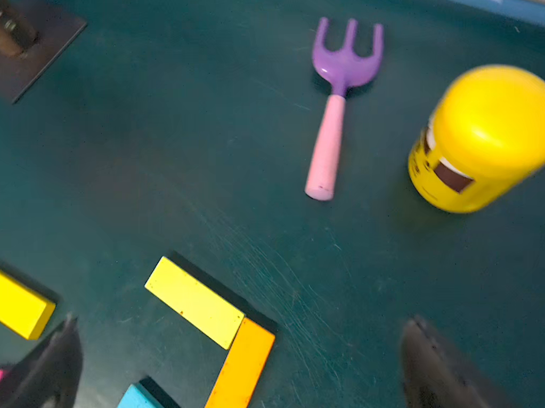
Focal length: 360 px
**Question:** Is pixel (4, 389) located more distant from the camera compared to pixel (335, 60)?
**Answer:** no

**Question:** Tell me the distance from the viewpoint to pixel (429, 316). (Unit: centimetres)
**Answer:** 32.7

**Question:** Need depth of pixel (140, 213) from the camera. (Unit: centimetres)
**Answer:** 36.7

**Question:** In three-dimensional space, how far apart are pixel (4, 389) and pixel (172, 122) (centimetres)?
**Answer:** 35.7

